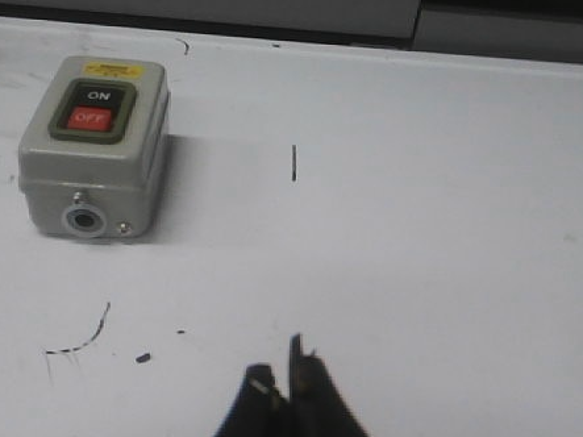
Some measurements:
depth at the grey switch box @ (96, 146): 29.5 centimeters
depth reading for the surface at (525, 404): 27.1 centimeters
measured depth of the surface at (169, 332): 28.2 centimeters
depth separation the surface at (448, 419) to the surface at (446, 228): 9.4 centimeters
